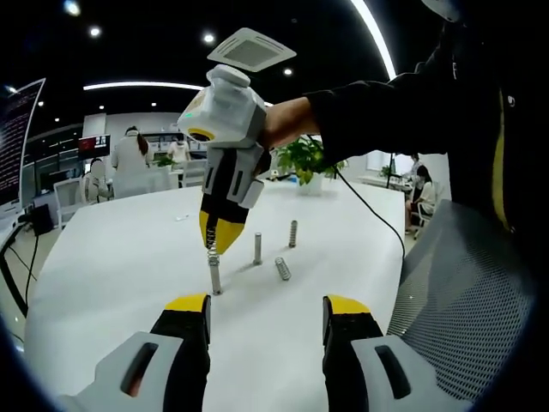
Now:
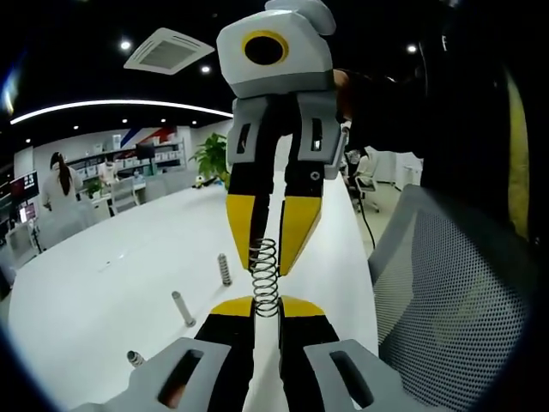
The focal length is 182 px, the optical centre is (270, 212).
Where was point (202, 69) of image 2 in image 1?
[285, 72]
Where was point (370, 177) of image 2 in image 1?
[431, 205]
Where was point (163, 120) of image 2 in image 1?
hidden
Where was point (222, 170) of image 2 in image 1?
[299, 167]
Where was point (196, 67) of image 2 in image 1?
[279, 68]
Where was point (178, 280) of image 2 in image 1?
[251, 239]
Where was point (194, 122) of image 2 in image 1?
hidden
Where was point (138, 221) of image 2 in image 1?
hidden
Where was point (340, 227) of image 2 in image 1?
[388, 234]
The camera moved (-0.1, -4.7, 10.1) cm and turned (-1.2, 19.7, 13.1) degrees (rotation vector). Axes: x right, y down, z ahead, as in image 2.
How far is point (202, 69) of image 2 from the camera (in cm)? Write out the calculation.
Same point in image 1: (285, 72)
Lens distortion: too large to triangulate
Depth ≈ 268.7 cm
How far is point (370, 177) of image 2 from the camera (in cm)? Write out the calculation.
Same point in image 1: (431, 205)
Lens distortion: too large to triangulate
Depth ≈ 251.7 cm
